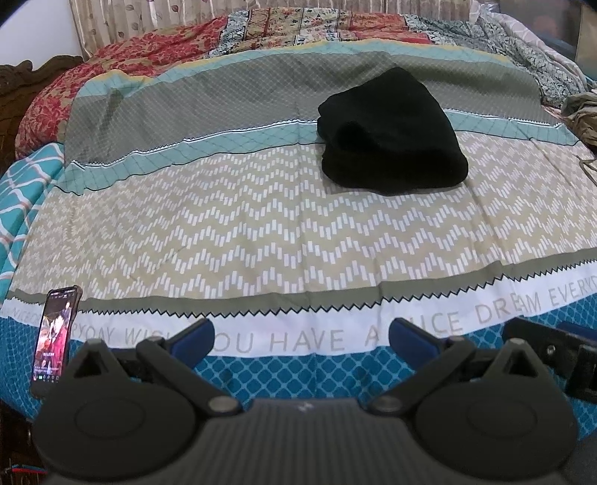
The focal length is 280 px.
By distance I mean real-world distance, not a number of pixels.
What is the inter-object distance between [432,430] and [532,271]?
0.265 meters

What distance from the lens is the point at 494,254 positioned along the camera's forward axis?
235 millimetres

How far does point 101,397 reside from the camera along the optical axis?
5.2 centimetres

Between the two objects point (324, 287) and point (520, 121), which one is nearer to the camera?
point (324, 287)

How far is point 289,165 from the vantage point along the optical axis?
377 mm

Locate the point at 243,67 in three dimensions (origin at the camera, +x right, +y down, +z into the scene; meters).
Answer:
(-0.137, -0.427, 0.511)

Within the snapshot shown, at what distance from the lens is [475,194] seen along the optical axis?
29.2 centimetres

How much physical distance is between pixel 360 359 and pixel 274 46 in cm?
77.3

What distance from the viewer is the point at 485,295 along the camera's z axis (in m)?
0.213

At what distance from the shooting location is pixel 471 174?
12.57 inches

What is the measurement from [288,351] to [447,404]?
0.172 metres

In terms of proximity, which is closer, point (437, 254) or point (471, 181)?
point (437, 254)

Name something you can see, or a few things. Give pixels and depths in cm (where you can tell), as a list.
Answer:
- phone [56,344]
- bedsheet [261,238]: 29.6 cm

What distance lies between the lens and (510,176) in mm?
311

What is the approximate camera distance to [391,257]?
25.2 centimetres

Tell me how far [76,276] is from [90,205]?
0.190 meters

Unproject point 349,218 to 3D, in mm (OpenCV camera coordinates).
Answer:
(48, -42, 294)

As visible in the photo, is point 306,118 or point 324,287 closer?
point 324,287
